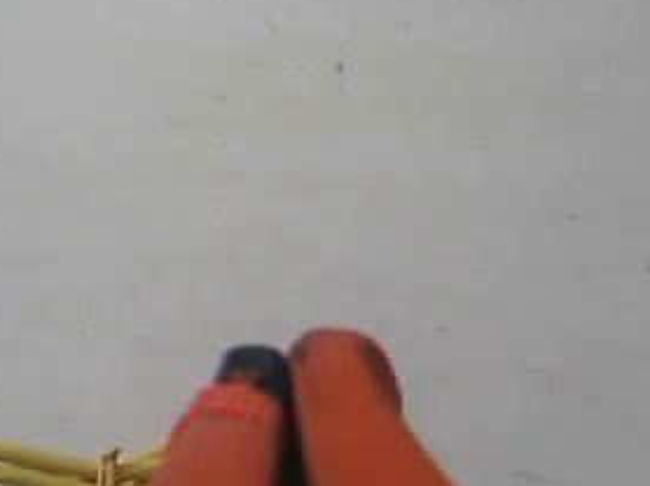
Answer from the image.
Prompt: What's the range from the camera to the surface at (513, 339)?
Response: Measured from the camera, the surface at (513, 339) is 38.6 cm away.

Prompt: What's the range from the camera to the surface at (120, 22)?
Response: Measured from the camera, the surface at (120, 22) is 58.5 cm away.

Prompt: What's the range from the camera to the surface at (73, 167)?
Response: Measured from the camera, the surface at (73, 167) is 48.2 cm away.

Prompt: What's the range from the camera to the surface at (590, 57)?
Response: Measured from the camera, the surface at (590, 57) is 52.7 cm away.

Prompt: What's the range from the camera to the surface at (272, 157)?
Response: Measured from the camera, the surface at (272, 157) is 47.8 cm away.

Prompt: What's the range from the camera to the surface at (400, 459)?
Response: Measured from the camera, the surface at (400, 459) is 9.3 cm away.

